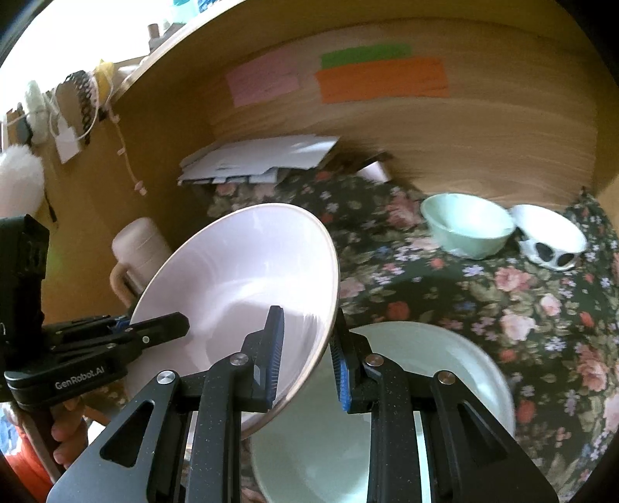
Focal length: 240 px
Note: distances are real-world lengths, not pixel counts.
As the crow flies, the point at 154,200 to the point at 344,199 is 32 centimeters.
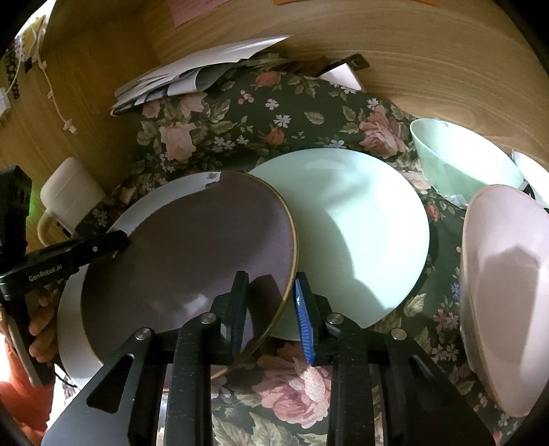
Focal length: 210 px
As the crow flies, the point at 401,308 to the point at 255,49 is 23 centimeters.
